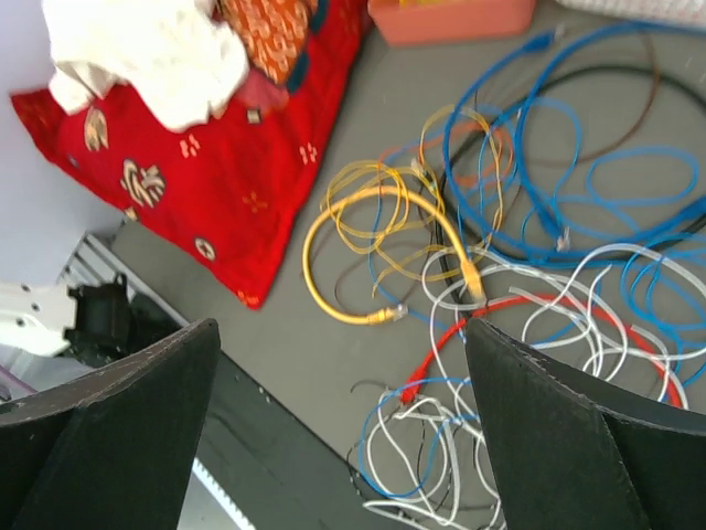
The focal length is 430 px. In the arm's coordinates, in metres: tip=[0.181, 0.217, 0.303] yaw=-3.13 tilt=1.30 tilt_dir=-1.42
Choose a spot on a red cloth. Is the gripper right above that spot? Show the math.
Red cloth: at (222, 187)
Going straight down, the gripper lands at: (487, 401)
Error right in the picture ≈ -0.265 m
Error up in the picture ≈ 0.250 m
Picture right, in the arm's axes = (cos(yaw), sin(yaw)) = (cos(-3.13), sin(-3.13)) = (-1.000, -0.012)
Picture up, in the arm's axes = (-sin(yaw), cos(yaw)) = (0.012, -1.000)
Move = error right * picture right + error up * picture up = -0.265 * (-1.000, -0.012) + 0.250 * (0.012, -1.000) = (0.268, -0.247) m
Target = tip + move = (0.181, 0.217) + (0.268, -0.247) = (0.449, -0.030) m
Distance to move = sqrt(0.268^2 + (-0.247)^2) = 0.364 m
Lined up (within 0.02 m)? 0.364 >= 0.02, so no
